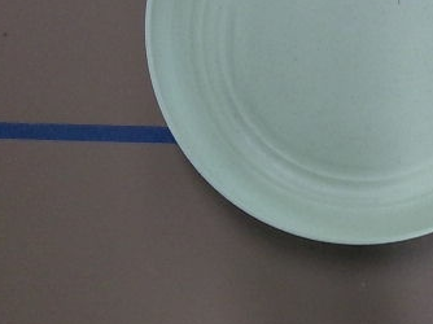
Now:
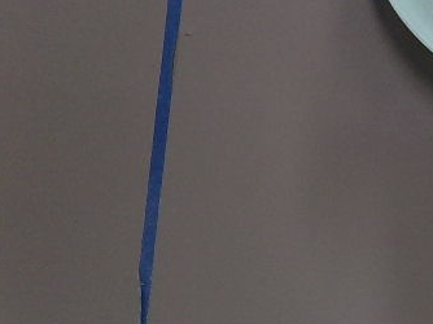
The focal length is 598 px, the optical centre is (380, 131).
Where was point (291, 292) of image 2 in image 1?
out of view
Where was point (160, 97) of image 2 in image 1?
out of view
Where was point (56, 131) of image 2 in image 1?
out of view
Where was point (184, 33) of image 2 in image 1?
out of view
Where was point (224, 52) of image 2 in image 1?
[31, 210]
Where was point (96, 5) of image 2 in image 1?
out of view
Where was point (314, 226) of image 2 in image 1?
out of view
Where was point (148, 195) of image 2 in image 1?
out of view
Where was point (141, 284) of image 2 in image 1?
out of view
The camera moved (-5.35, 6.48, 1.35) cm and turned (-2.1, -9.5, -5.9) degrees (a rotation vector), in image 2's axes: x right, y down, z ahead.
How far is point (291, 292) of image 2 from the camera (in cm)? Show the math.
Same point in image 1: out of view, so can't triangulate
Depth: about 37.8 cm
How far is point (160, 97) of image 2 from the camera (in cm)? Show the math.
Same point in image 1: out of view, so can't triangulate
Depth: about 39.0 cm
